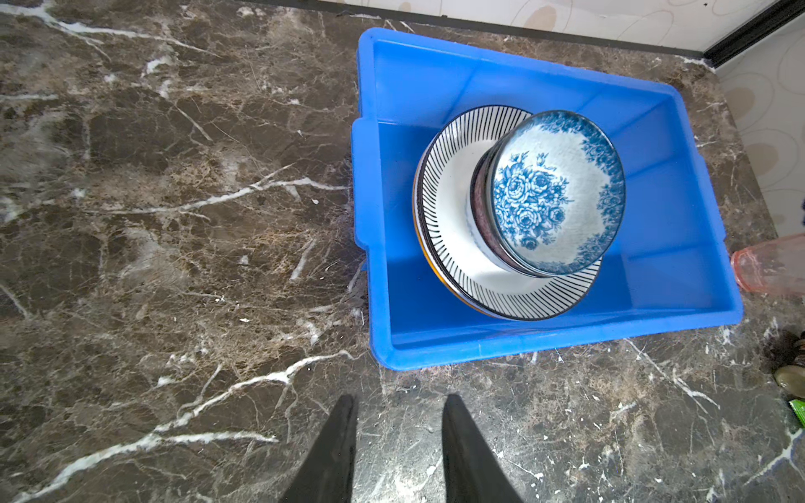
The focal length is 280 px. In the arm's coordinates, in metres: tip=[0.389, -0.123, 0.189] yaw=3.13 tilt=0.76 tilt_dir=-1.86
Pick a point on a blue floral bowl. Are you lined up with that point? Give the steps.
Blue floral bowl: pixel (554, 192)
Where the gripper would land if it went straight down: (347, 361)
Gap right in the picture ≈ 0.174 m
Gap up in the picture ≈ 0.140 m
Picture right, in the arm's axes = (cos(yaw), sin(yaw)) = (cos(3.13), sin(3.13)) = (-1.000, 0.012)
Picture up, in the arm's axes = (-sin(yaw), cos(yaw)) = (-0.012, -1.000)
Move = gap right × picture right + gap up × picture up = 0.174 × (-1.000, 0.012) + 0.140 × (-0.012, -1.000) = (-0.176, -0.138) m
Target = tip + move = (0.389, -0.123) + (-0.176, -0.138) = (0.213, -0.261) m
Distance to move = √((-0.176)² + (-0.138)²) = 0.224 m
Lined up (within 0.02 m)? 0.224 ≥ 0.02, so no
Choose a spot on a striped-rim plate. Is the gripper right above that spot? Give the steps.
Striped-rim plate: pixel (453, 182)
Where the gripper would land if it went straight down: (347, 361)
Gap right in the picture ≈ 0.095 m
Gap up in the picture ≈ 0.161 m
Picture right, in the arm's axes = (cos(yaw), sin(yaw)) = (cos(3.13), sin(3.13)) = (-1.000, 0.012)
Picture up, in the arm's axes = (-sin(yaw), cos(yaw)) = (-0.012, -1.000)
Move = gap right × picture right + gap up × picture up = 0.095 × (-1.000, 0.012) + 0.161 × (-0.012, -1.000) = (-0.097, -0.160) m
Target = tip + move = (0.389, -0.123) + (-0.097, -0.160) = (0.292, -0.283) m
Distance to move = √((-0.097)² + (-0.160)²) = 0.187 m
Lined up (within 0.02 m)? 0.187 ≥ 0.02, so no
